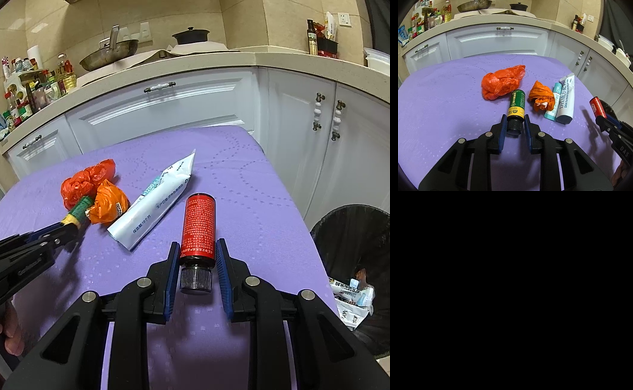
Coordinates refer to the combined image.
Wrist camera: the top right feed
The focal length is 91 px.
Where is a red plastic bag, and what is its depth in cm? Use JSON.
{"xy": [502, 82], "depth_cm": 14.4}
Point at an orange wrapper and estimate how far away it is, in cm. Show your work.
Pixel: (541, 98)
Endpoints: (535, 110), (549, 87)
Size in the image = √((549 − 535)² + (110 − 87)²) = 27 px
True size ≈ 4.5 cm
Depth = focal length × true size ÷ size in the image = 91 × 4.5 ÷ 27 = 15.2 cm
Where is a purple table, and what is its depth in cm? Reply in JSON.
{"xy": [442, 102], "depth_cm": 14.1}
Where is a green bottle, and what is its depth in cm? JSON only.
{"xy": [516, 105], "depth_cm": 12.4}
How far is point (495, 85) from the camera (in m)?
0.141
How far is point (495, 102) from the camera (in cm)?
16.0
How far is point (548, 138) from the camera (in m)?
0.070
